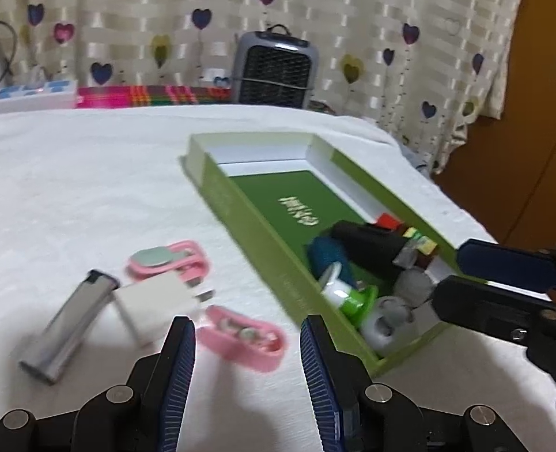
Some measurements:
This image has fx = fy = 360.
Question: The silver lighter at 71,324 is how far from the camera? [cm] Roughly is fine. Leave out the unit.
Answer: 16

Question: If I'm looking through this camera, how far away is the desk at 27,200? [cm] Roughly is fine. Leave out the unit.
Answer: 23

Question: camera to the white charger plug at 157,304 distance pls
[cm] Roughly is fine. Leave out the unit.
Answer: 18

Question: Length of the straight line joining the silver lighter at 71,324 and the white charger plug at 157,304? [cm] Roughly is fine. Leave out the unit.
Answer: 5

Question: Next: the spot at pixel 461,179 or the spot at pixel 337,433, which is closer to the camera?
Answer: spot at pixel 337,433

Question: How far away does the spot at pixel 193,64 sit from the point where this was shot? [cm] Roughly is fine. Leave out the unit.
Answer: 66

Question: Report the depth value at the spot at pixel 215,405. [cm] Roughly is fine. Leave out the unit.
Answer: 16

